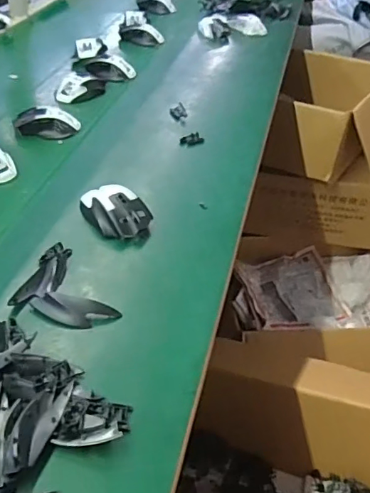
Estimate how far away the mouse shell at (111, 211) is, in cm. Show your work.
Opposite edges: (81, 211), (150, 211)
Physical size ≈ 9.8 cm
Size in the image = 150 - 81 = 69 px
Focal length ≈ 510 px
Depth = focal length * physical size / size in the image = 510 * 9.8 / 69 = 72.4 cm
